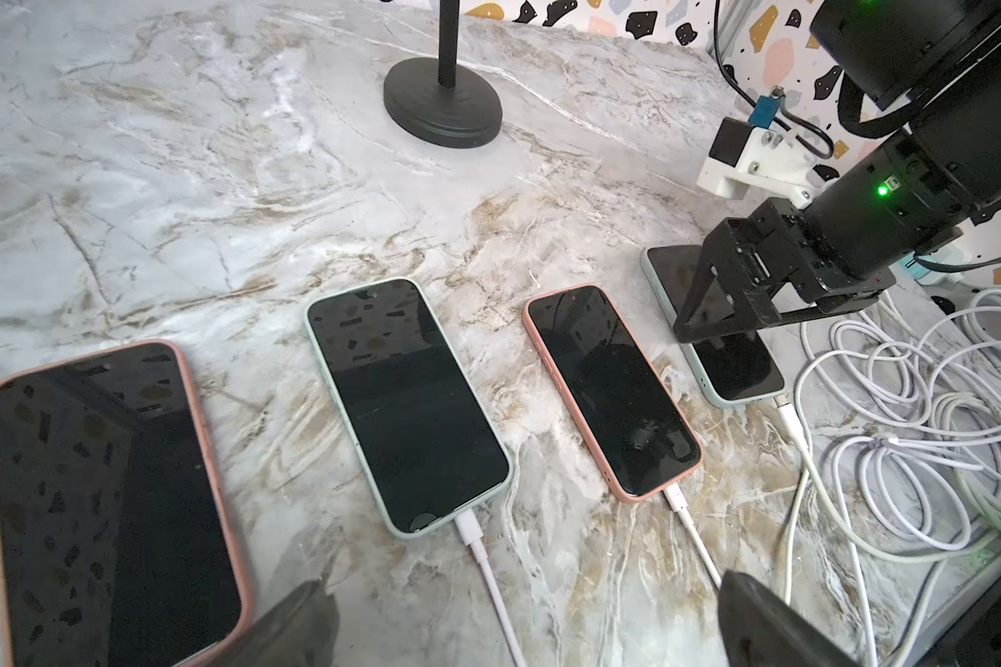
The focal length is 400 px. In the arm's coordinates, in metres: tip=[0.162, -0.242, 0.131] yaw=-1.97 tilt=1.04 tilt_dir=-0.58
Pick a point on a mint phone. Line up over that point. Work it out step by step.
Mint phone: at (424, 439)
Where the gripper would land: (452, 614)
Gap right in the image ≈ -0.024 m
Gap up in the image ≈ 0.078 m
Image right, in the arm's axes = (cos(yaw), sin(yaw)) = (cos(-1.97), sin(-1.97)) = (-0.389, -0.921)
Image up, in the arm's axes = (-sin(yaw), cos(yaw)) = (0.921, -0.389)
Move = gap right * image right + gap up * image up = -0.024 * (-0.389, -0.921) + 0.078 * (0.921, -0.389) = (0.081, -0.008) m
Target = tip + move = (0.162, -0.242) + (0.081, -0.008) = (0.243, -0.250) m
Length of the move = sqrt(0.081^2 + (-0.008)^2) = 0.081 m
Lined up already (within 0.02 m)? 0.081 >= 0.02, so no
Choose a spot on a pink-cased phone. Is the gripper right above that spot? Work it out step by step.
Pink-cased phone: at (623, 496)
Where the gripper would land: (452, 614)
Gap right in the image ≈ 0.096 m
Gap up in the image ≈ 0.058 m
Image right, in the arm's axes = (cos(yaw), sin(yaw)) = (cos(-1.97), sin(-1.97)) = (-0.389, -0.921)
Image up, in the arm's axes = (-sin(yaw), cos(yaw)) = (0.921, -0.389)
Move = gap right * image right + gap up * image up = 0.096 * (-0.389, -0.921) + 0.058 * (0.921, -0.389) = (0.016, -0.111) m
Target = tip + move = (0.162, -0.242) + (0.016, -0.111) = (0.178, -0.353) m
Length of the move = sqrt(0.016^2 + (-0.111)^2) = 0.112 m
Lined up (within 0.02 m)? 0.112 >= 0.02, so no
